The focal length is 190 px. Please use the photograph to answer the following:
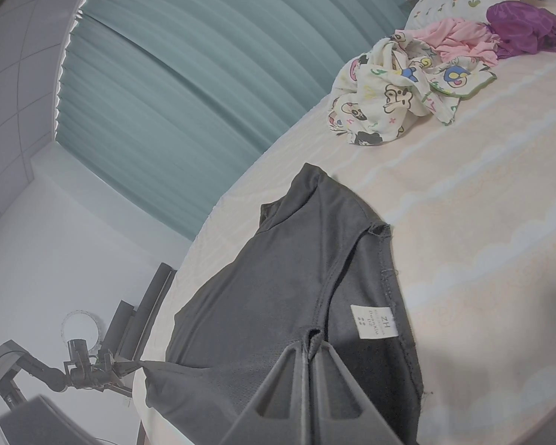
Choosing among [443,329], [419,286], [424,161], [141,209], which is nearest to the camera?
[443,329]

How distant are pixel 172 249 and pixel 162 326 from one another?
1.94 meters

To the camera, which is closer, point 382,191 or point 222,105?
point 382,191

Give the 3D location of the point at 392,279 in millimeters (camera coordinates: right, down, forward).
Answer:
(79, 39, 116)

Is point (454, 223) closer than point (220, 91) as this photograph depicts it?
Yes

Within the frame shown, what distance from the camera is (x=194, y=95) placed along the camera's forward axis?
134.9 cm

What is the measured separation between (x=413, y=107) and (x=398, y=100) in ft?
0.07

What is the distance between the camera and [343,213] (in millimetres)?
196

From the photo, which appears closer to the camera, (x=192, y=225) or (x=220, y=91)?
(x=220, y=91)

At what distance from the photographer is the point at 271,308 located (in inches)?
8.11

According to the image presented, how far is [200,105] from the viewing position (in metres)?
1.40

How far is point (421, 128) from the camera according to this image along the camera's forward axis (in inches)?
7.44

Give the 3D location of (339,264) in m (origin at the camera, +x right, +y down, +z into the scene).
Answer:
(0.054, 0.036, 0.161)

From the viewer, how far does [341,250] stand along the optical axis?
0.17m

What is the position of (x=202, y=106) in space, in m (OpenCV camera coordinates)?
(-0.610, -0.924, 1.404)

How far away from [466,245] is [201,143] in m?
1.88

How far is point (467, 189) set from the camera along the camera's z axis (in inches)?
4.17

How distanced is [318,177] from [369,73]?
151mm

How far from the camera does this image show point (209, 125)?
1513mm

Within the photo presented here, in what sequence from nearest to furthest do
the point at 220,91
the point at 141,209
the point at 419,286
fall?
the point at 419,286, the point at 220,91, the point at 141,209

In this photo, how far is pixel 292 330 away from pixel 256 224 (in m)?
0.29

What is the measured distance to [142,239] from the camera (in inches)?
86.26

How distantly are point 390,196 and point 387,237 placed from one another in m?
0.05
